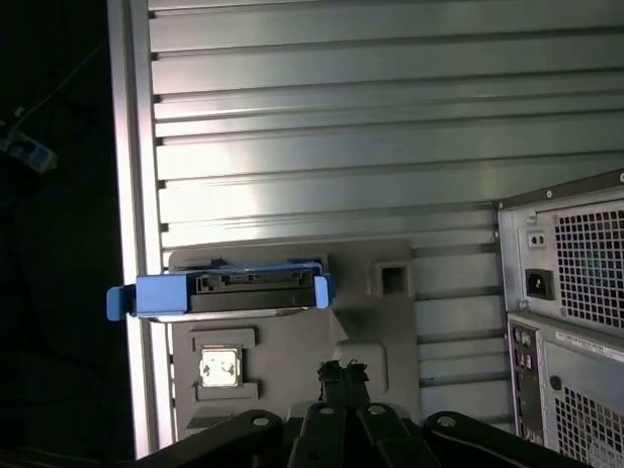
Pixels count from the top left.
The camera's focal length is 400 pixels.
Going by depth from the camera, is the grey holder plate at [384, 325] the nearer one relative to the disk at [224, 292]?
nope
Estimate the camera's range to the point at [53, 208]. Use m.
approx. 1.138 meters
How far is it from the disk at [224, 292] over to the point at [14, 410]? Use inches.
approx. 51.2 inches
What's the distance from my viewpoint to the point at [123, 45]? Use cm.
approx. 36.3 centimeters
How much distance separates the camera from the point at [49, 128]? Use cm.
approx. 115.0 centimeters
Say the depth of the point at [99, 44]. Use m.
approx. 1.175 meters
